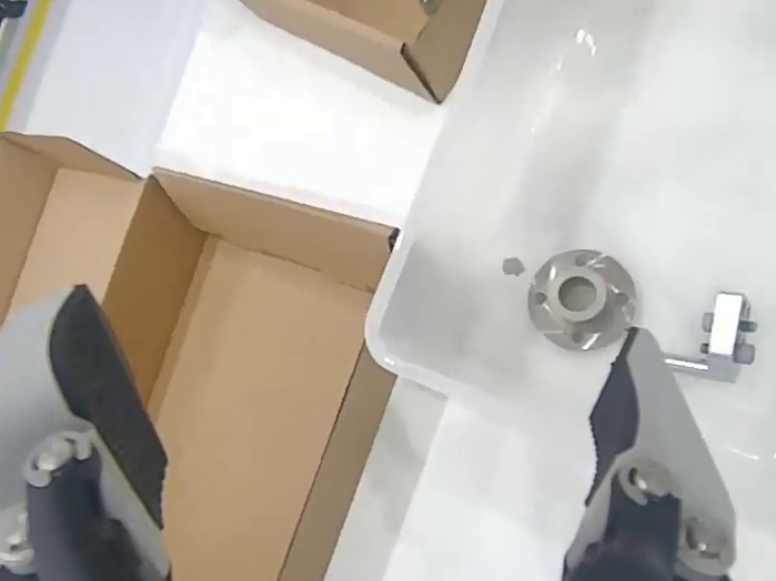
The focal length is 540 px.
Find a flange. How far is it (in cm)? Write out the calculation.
Pixel: (582, 294)
Edges: (582, 250), (582, 352)
Size in the image = 352 - 250 = 102 px
Actual size ≈ 5.5 cm
Depth = focal length × actual size / size in the image = 540 × 5.5 / 102 = 29.1 cm
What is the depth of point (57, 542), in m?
0.073
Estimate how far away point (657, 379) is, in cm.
10.0
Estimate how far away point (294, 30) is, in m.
0.404
